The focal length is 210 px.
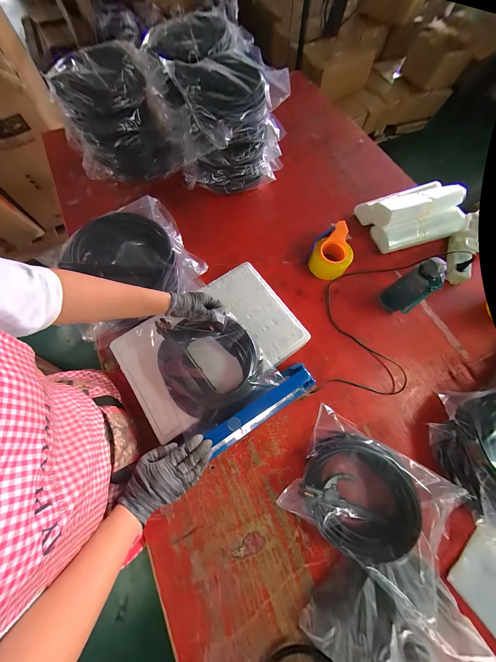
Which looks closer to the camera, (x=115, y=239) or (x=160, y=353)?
(x=160, y=353)

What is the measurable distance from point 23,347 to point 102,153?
74.8cm

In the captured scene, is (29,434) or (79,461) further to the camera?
(79,461)

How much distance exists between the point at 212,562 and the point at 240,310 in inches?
21.44

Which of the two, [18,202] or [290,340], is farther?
[18,202]

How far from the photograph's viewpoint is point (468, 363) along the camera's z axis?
0.559 metres

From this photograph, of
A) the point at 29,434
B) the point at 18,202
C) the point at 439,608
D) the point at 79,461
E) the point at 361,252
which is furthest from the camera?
the point at 18,202

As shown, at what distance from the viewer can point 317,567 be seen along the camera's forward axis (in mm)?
433

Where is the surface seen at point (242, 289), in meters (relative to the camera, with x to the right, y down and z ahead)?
(-0.015, -0.111, 0.563)

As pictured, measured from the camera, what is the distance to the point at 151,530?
0.450 meters

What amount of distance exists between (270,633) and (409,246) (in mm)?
979

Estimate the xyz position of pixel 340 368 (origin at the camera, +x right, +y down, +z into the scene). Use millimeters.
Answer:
(249, 100, 568)

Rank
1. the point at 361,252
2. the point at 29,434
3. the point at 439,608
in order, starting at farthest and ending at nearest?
the point at 361,252 → the point at 439,608 → the point at 29,434

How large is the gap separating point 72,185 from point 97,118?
325mm

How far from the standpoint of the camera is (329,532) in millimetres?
416

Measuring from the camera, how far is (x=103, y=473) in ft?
1.036

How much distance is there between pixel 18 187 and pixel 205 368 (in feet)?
5.527

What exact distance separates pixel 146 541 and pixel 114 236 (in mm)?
696

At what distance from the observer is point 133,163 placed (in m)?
0.697

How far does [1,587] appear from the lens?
15.8 cm

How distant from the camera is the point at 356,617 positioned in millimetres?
373

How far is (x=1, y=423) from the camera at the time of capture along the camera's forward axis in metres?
0.182

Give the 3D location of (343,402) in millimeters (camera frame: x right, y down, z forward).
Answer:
(243, 180, 535)
